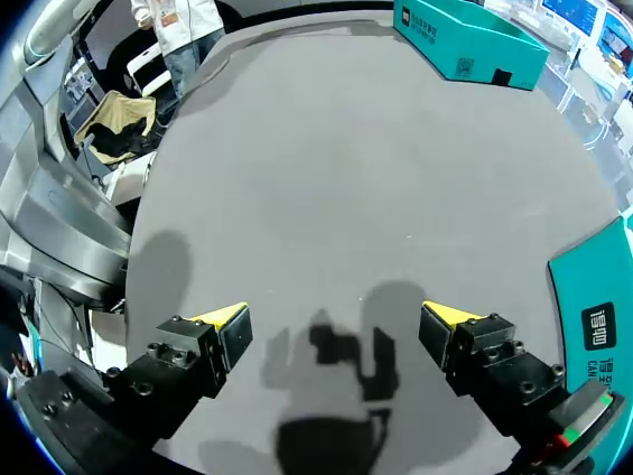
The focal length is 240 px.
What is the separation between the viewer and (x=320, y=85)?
384mm

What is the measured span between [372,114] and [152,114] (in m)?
1.742

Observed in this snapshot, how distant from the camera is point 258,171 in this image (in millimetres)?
321

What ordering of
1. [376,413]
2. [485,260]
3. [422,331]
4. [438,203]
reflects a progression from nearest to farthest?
[422,331] → [376,413] → [485,260] → [438,203]

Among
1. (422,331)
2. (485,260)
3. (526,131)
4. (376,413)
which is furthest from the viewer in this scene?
(526,131)

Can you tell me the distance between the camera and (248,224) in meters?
0.290

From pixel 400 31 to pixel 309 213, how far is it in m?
0.635

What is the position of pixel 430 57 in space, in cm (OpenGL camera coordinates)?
(25.2, 40.6, -37.7)

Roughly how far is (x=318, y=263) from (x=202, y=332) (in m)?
0.190

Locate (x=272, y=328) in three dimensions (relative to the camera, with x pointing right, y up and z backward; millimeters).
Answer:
(-47, -97, -238)

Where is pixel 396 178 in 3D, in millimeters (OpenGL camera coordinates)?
(101, 75, -284)

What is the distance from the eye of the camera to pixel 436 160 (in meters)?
0.286

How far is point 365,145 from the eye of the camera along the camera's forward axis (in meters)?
0.312

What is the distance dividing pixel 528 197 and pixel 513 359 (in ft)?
1.066

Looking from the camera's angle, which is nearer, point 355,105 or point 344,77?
point 355,105

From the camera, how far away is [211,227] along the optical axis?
29.7 centimetres

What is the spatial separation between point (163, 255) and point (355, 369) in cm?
29.1

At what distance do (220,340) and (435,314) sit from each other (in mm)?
92

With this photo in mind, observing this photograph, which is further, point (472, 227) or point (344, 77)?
point (344, 77)

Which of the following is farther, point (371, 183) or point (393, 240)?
point (371, 183)

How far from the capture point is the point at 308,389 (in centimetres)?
20.8

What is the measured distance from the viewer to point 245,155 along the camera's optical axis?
1.107 feet

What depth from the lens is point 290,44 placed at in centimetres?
49.7
